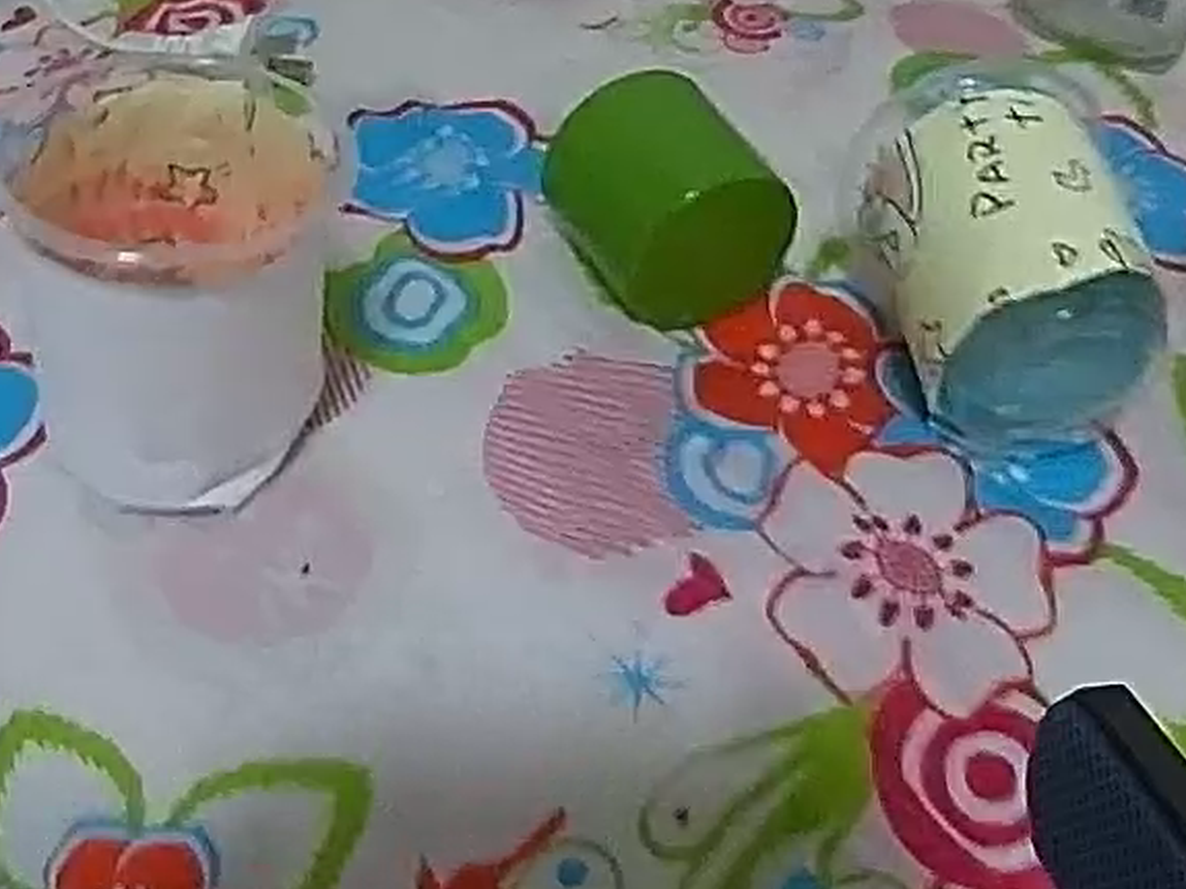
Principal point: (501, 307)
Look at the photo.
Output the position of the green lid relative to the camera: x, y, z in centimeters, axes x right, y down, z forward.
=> (3.8, -3.2, 29.4)
